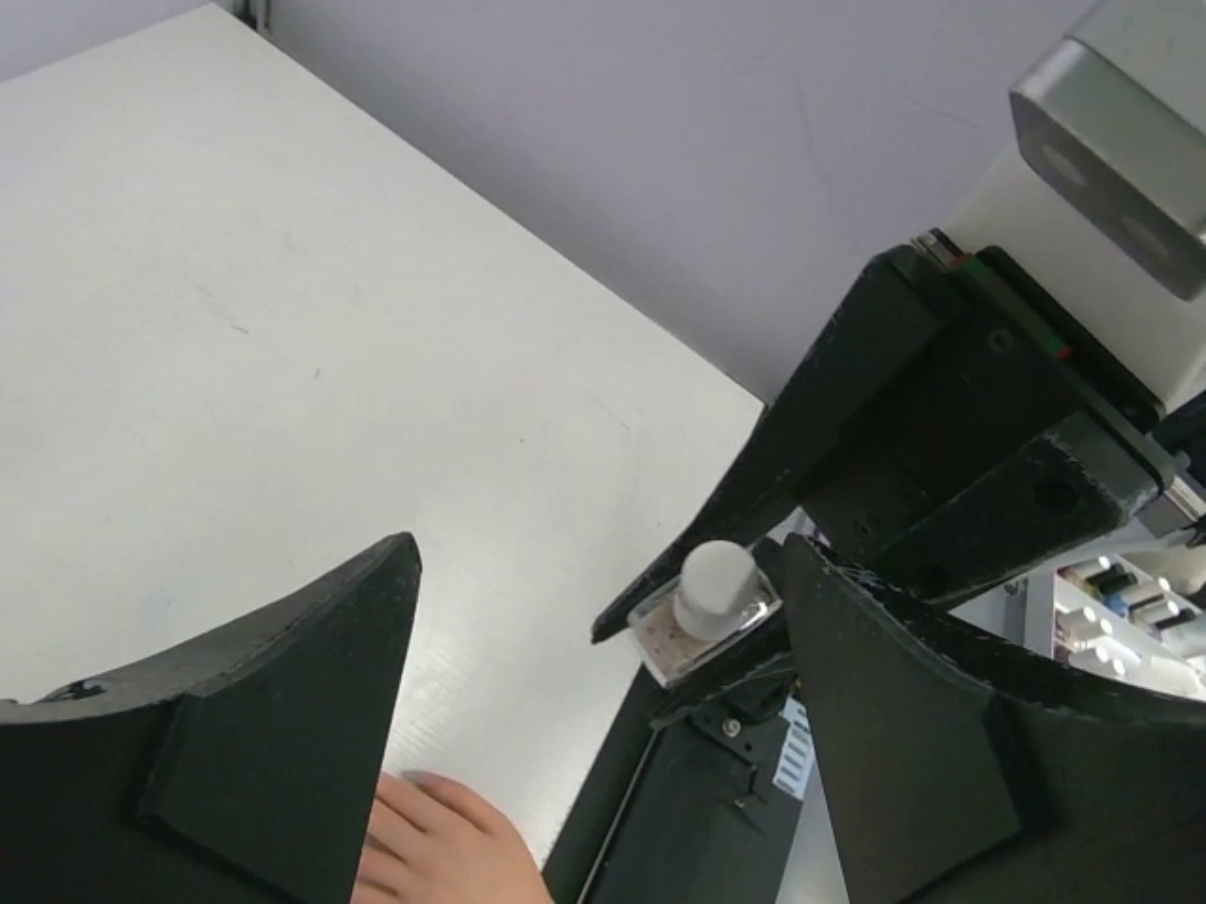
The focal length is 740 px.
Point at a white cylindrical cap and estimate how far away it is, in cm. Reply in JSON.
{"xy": [718, 582], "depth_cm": 15.4}
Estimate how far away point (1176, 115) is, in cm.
10.4
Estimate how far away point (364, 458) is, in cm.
57.2
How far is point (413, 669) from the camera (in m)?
0.513
